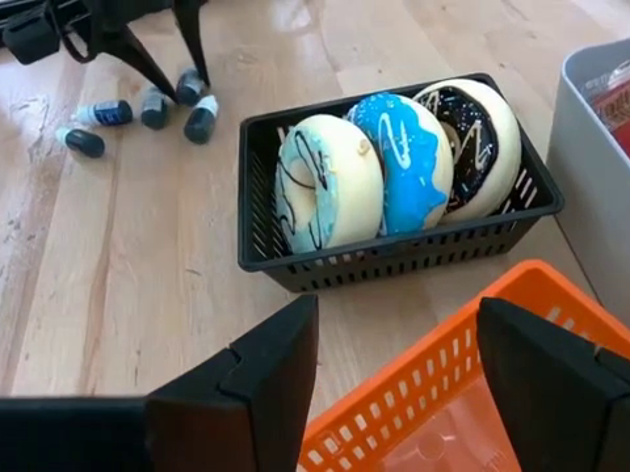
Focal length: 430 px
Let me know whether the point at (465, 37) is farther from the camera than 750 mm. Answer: No
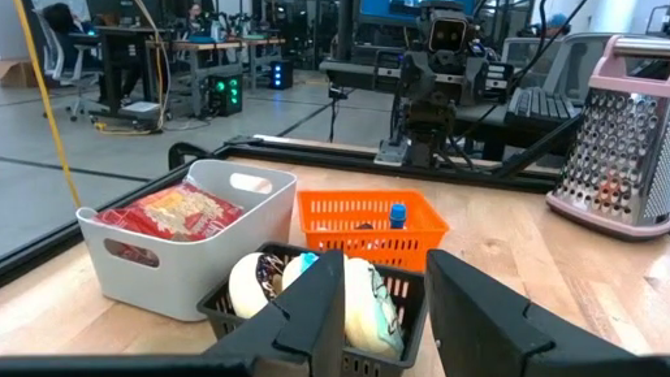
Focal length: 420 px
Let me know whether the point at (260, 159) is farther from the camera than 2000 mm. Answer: No
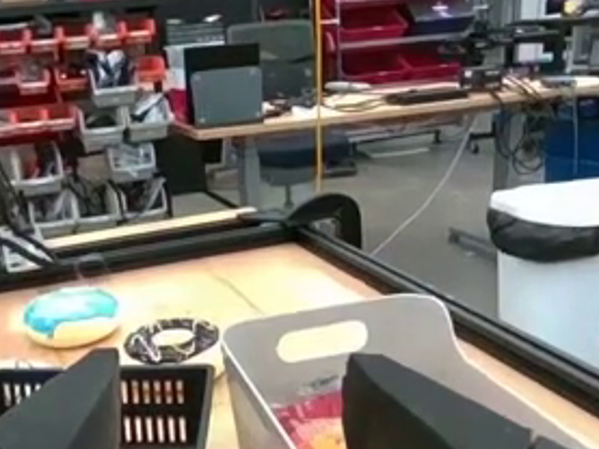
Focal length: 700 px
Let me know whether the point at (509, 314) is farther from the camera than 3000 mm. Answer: No
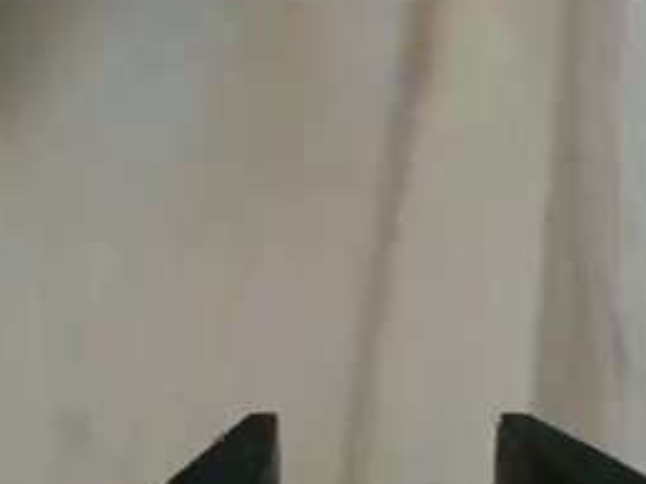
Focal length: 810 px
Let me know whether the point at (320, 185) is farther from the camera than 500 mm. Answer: No
